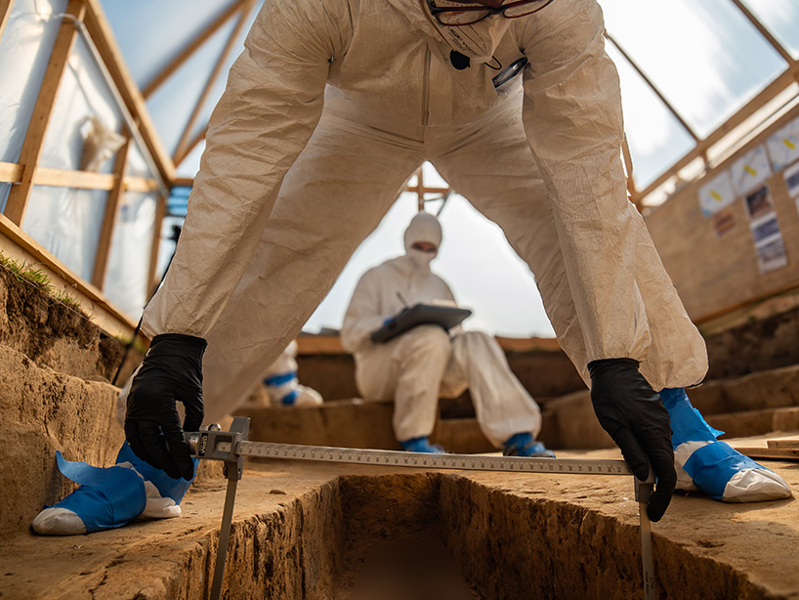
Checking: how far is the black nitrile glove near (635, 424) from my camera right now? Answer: about 81.9cm
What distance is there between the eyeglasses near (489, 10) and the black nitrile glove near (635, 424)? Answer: about 49.6cm
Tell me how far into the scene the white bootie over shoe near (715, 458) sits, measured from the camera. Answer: about 89.6cm
